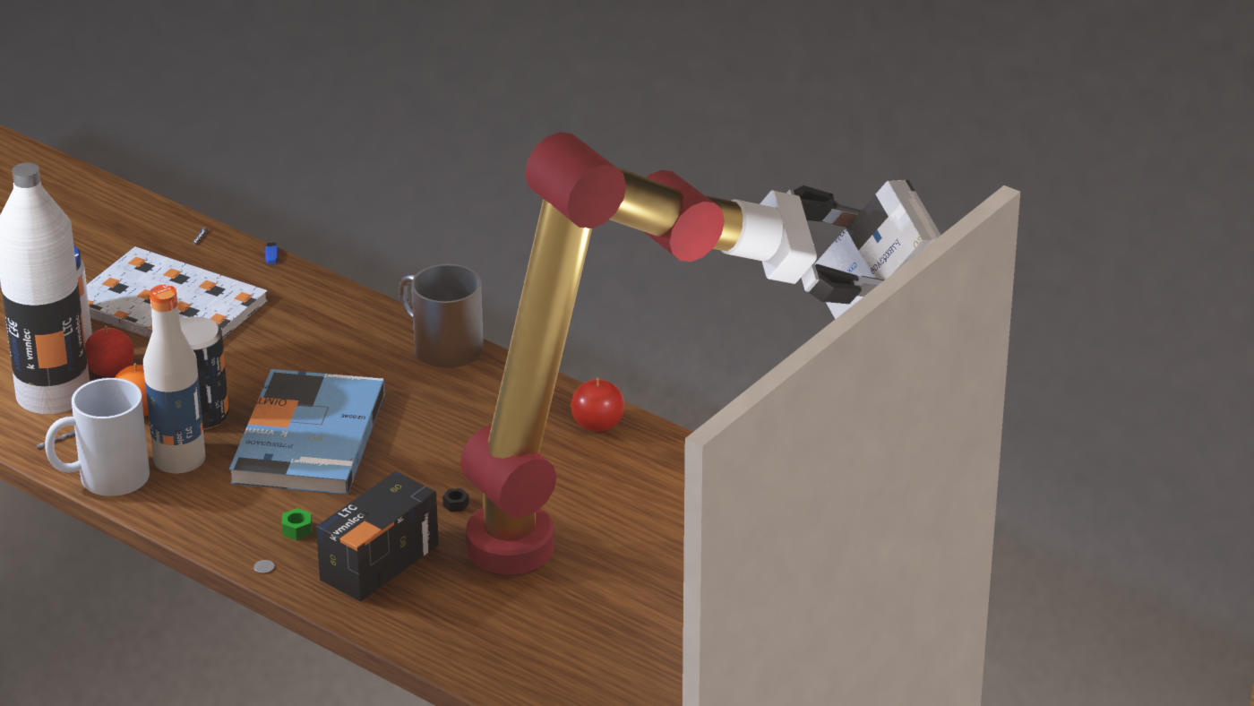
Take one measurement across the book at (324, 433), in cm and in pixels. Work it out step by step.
Actual span ≈ 14.3 cm
Endpoints: (247, 426), (368, 437)
Span in the image = √((368 - 247)² + (437 - 426)²) = 121 px
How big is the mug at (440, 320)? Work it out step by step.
Actual span ≈ 12.5 cm
Endpoints: (439, 264), (442, 366)
Span in the image = √((442 - 439)² + (366 - 264)²) = 102 px
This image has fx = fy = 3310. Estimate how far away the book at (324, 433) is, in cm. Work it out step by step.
Distance from the camera = focal length · actual span / span in the image = 3310 · 14.3 / 121 = 391.2 cm
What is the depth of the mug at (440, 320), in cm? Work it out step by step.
Distance from the camera = focal length · actual span / span in the image = 3310 · 12.5 / 102 = 405.6 cm
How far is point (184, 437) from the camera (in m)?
3.777
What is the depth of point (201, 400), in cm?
384.3
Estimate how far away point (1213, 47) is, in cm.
628.7
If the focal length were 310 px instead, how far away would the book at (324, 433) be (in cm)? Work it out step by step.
Distance from the camera = focal length · actual span / span in the image = 310 · 14.3 / 121 = 36.6 cm
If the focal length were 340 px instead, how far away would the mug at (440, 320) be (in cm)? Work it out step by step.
Distance from the camera = focal length · actual span / span in the image = 340 · 12.5 / 102 = 41.7 cm
